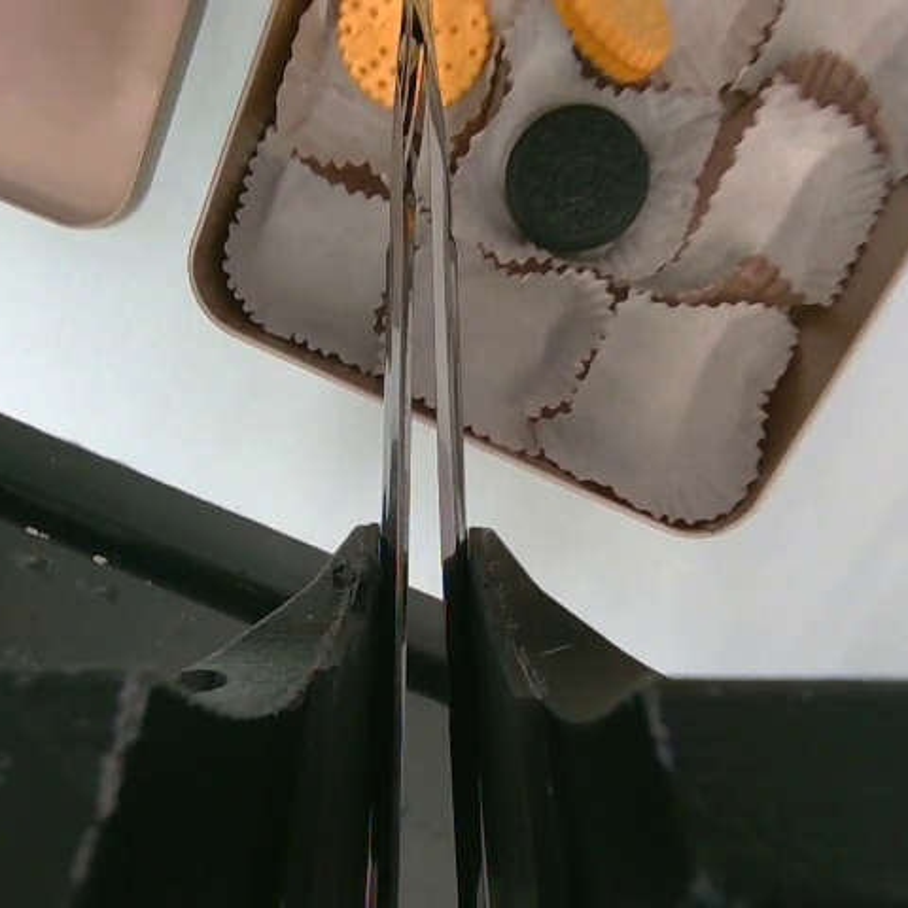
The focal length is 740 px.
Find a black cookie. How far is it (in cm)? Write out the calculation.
Position in the image: (577, 178)
Edges: (523, 232), (629, 126)
Size in the image = √((629 - 523)² + (232 - 126)²) = 150 px
True size ≈ 4.5 cm
Depth = focal length · true size / size in the image = 740 · 4.5 / 150 = 22.2 cm
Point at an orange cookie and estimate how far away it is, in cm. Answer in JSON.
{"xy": [464, 42], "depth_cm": 22.7}
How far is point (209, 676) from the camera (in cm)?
7.7
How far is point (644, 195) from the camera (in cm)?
23.6
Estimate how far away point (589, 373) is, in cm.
24.3
